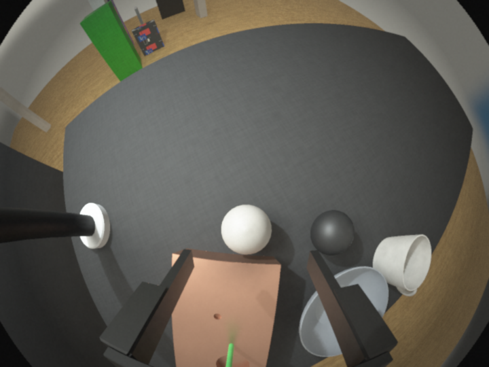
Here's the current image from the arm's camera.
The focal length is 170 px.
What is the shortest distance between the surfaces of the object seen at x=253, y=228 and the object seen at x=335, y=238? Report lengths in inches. ~2.3 in
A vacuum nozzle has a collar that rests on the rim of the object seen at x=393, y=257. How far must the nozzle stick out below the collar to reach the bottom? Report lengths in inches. ~3.1 in
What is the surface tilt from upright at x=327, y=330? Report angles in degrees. ~54 deg
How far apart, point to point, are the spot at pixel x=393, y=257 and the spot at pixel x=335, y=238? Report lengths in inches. ~5.3 in
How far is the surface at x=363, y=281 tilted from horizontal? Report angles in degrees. ~43 deg
